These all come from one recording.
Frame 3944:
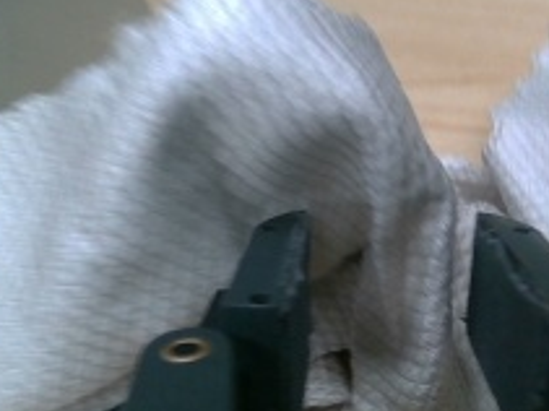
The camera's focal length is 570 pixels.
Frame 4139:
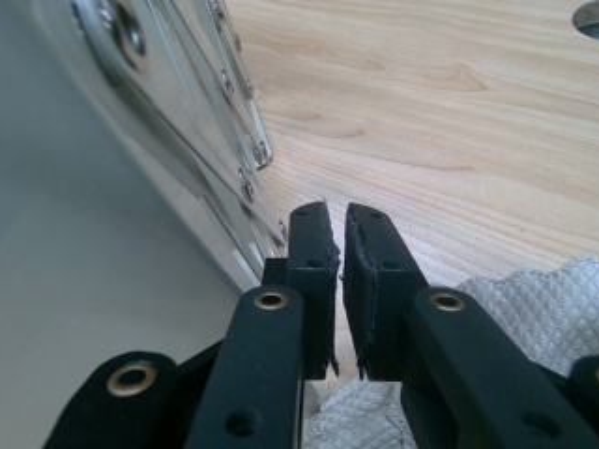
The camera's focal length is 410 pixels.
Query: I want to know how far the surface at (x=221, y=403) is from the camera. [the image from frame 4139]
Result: The depth of the surface at (x=221, y=403) is 5.1 centimeters.
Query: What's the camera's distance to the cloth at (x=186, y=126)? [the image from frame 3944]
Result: From the lens, the cloth at (x=186, y=126) is about 9.5 centimeters away.
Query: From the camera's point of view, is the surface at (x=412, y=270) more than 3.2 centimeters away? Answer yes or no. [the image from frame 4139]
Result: yes
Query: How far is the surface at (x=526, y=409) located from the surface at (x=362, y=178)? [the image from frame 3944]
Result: The direct distance between the surface at (x=526, y=409) and the surface at (x=362, y=178) works out to 4.4 centimeters.
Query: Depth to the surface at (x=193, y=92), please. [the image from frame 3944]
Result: Measured from the camera, the surface at (x=193, y=92) is 9.4 centimeters away.
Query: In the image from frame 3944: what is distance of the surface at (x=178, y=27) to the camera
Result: The photo places the surface at (x=178, y=27) at a depth of 9.6 centimeters.
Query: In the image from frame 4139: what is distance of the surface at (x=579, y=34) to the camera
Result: The surface at (x=579, y=34) has a depth from the camera of 24.8 centimeters.
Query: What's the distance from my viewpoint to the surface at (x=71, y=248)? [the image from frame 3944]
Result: The z-distance from the camera to the surface at (x=71, y=248) is 10.2 centimeters.
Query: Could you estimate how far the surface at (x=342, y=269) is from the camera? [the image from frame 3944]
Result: The depth of the surface at (x=342, y=269) is 10.6 centimeters.
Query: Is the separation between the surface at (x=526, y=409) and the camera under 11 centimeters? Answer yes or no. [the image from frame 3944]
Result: yes
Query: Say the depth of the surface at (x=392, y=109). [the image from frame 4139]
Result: Looking through the camera, the surface at (x=392, y=109) is about 24.6 centimeters away.
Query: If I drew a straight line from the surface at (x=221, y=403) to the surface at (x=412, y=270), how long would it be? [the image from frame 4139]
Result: The surface at (x=221, y=403) and the surface at (x=412, y=270) are 4.3 centimeters apart.
